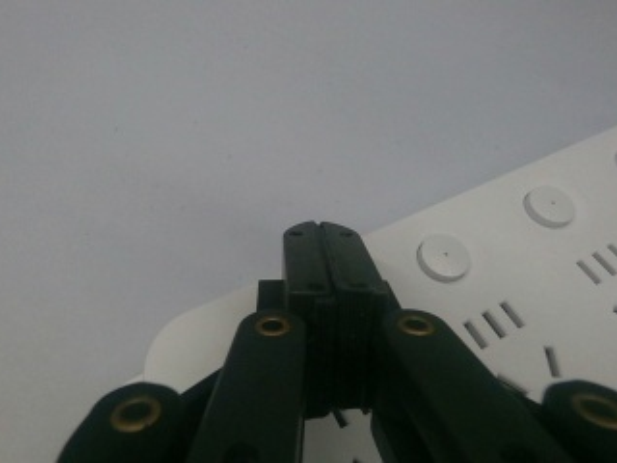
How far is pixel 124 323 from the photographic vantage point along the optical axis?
137 millimetres

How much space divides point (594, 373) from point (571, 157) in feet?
0.26

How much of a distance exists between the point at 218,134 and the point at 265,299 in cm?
12.2

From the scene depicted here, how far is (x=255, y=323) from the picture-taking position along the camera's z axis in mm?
72

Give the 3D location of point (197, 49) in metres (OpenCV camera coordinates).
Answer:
(-0.060, -0.099, 0.222)

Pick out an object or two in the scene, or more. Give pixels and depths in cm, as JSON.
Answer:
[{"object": "power strip", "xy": [558, 261], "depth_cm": 13.2}]

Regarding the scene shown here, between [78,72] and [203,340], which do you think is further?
[78,72]

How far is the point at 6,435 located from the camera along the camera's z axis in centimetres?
11.4

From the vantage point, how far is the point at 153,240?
156 millimetres

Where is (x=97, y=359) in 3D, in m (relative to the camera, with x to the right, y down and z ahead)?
(-0.068, 0.042, 0.130)

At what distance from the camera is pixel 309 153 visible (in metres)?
0.19

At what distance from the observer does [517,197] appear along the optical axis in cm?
14.4

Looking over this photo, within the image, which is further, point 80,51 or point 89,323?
point 80,51

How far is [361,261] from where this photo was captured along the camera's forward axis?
8.7cm

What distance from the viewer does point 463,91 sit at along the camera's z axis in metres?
0.22

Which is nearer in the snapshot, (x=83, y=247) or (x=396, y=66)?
(x=83, y=247)

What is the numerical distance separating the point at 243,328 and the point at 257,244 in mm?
91
